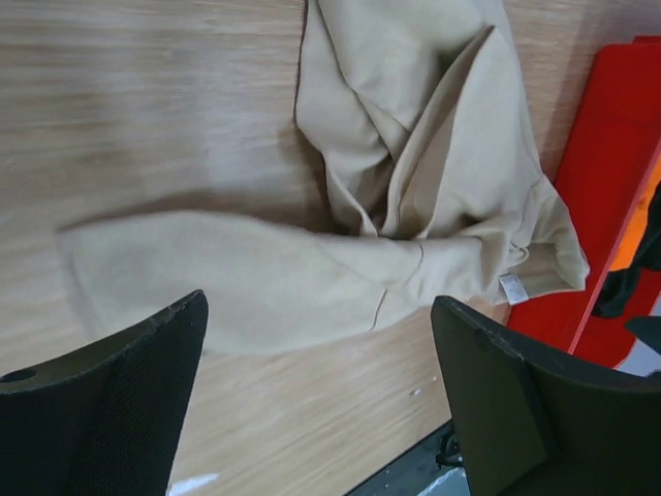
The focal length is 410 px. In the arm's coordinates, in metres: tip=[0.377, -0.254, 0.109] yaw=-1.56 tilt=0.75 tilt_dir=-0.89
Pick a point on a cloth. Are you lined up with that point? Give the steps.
Cloth: at (411, 109)
Spot straight below the gripper: (230, 232)
Offset right in the image ≈ 0.117 m
Offset up in the image ≈ 0.054 m
Image right, in the arm's axes = (cos(yaw), sin(yaw)) = (cos(-1.56), sin(-1.56)) = (0.011, -1.000)
Image up, in the arm's axes = (-sin(yaw), cos(yaw)) = (1.000, 0.011)
Move = offset right × image right + offset up × image up = 0.117 × (0.011, -1.000) + 0.054 × (1.000, 0.011) = (0.055, -0.116) m
Target = tip + move = (0.377, -0.254) + (0.055, -0.116) = (0.432, -0.370) m
Length of the move = √(0.055² + (-0.116)²) = 0.128 m
Lined up (within 0.02 m)? 0.128 ≥ 0.02, so no
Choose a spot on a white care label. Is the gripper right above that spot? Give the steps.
White care label: at (514, 291)
Spot straight below the gripper: (230, 232)
Offset right in the image ≈ 0.262 m
Offset up in the image ≈ -0.117 m
Image right, in the arm's axes = (cos(yaw), sin(yaw)) = (cos(-1.56), sin(-1.56)) = (0.011, -1.000)
Image up, in the arm's axes = (-sin(yaw), cos(yaw)) = (1.000, 0.011)
Move = offset right × image right + offset up × image up = 0.262 × (0.011, -1.000) + (-0.117) × (1.000, 0.011) = (-0.114, -0.263) m
Target = tip + move = (0.377, -0.254) + (-0.114, -0.263) = (0.263, -0.517) m
Length of the move = √((-0.114)² + (-0.263)²) = 0.287 m
Lined up (within 0.02 m)? 0.287 ≥ 0.02, so no
